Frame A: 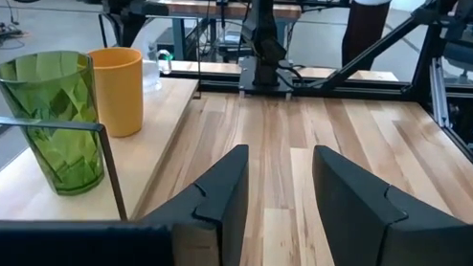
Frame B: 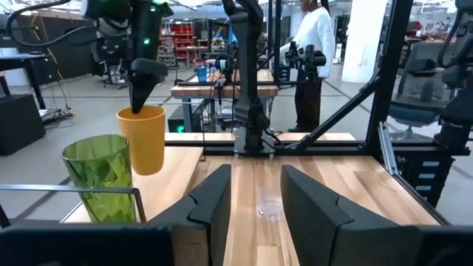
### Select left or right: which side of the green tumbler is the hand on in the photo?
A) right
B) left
A

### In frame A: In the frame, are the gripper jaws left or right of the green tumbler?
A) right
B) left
A

